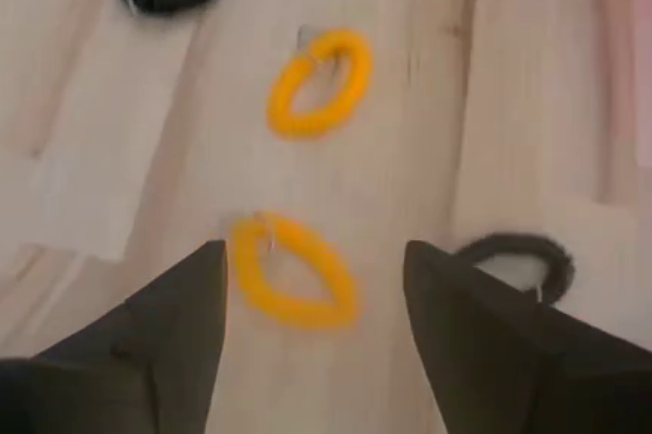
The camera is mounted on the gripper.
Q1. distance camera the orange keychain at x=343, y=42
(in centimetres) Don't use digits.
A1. Twenty-four centimetres

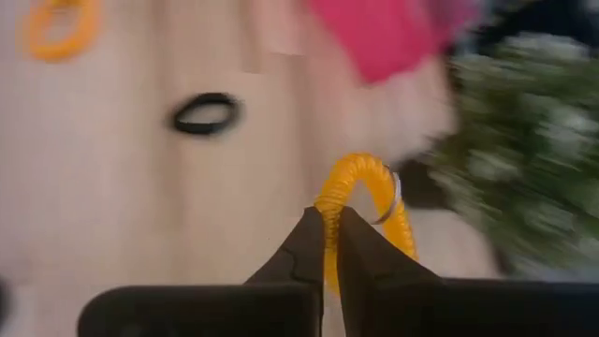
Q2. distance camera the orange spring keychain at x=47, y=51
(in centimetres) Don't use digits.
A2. Twenty-one centimetres

